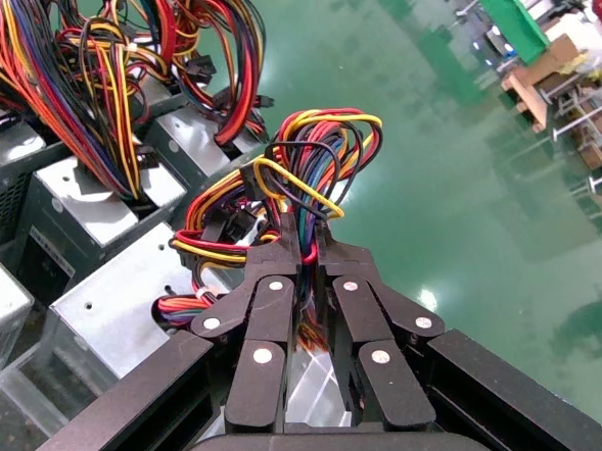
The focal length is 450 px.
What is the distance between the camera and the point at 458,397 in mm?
94

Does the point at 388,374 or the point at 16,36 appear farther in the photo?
the point at 16,36

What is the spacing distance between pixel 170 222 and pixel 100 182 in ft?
0.246

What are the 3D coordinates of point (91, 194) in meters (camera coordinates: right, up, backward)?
(-0.141, 0.021, -0.292)

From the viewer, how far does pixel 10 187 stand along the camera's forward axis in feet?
0.932

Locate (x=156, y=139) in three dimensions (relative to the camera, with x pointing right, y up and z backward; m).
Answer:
(-0.124, 0.074, -0.375)

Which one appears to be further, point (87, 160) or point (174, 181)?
point (174, 181)

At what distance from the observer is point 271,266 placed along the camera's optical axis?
12.8 centimetres

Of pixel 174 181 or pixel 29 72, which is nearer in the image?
pixel 29 72

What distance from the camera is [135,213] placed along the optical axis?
313mm

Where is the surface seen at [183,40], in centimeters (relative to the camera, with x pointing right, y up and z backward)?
(-10.1, 15.9, -37.4)

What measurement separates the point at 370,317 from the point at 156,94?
332 millimetres

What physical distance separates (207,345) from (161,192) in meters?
0.255

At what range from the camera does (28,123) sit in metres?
0.282

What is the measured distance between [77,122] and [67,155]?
6.2cm

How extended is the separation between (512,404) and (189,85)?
37.4 cm

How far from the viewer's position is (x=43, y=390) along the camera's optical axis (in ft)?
1.138

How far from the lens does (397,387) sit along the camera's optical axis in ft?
0.269

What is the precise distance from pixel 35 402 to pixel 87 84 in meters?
0.255

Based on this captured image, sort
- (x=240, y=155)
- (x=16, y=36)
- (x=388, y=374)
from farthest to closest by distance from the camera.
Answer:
(x=240, y=155)
(x=16, y=36)
(x=388, y=374)

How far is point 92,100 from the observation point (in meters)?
0.260

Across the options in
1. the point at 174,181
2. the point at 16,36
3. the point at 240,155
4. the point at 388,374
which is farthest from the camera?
the point at 240,155

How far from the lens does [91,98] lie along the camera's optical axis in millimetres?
261
